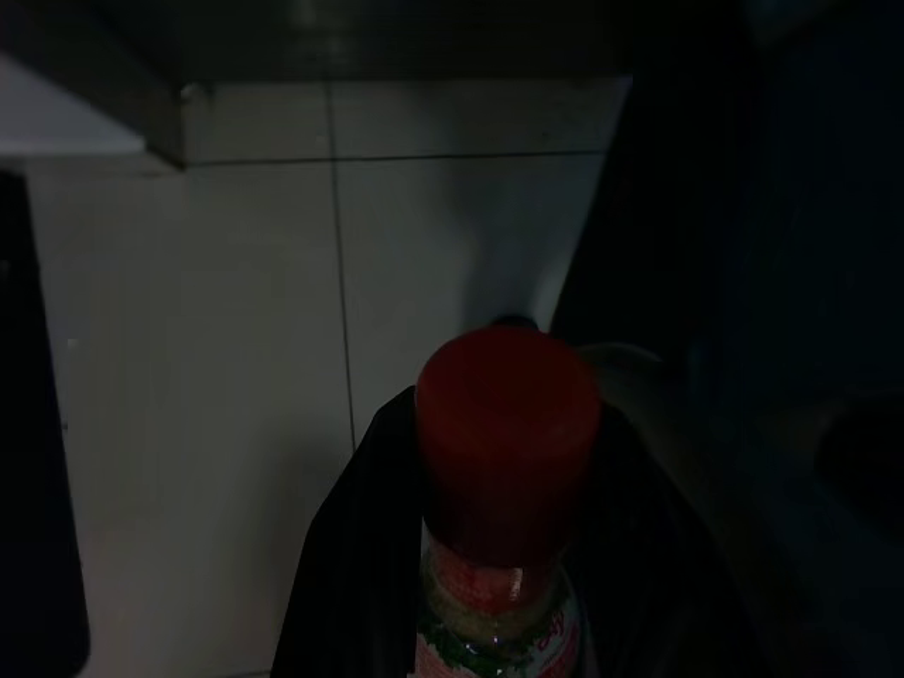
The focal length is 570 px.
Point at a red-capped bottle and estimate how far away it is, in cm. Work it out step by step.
Position in the image: (506, 399)
Edge pixels: (428, 502), (577, 502)
Apparent size = 577 − 428 = 149 px
Physical size ≈ 2.0 cm
Distance = focal length × physical size / apparent size = 570 × 2.0 / 149 = 7.7 cm
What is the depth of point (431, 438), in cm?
7.2
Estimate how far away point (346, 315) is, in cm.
64.6
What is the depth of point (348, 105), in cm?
61.2
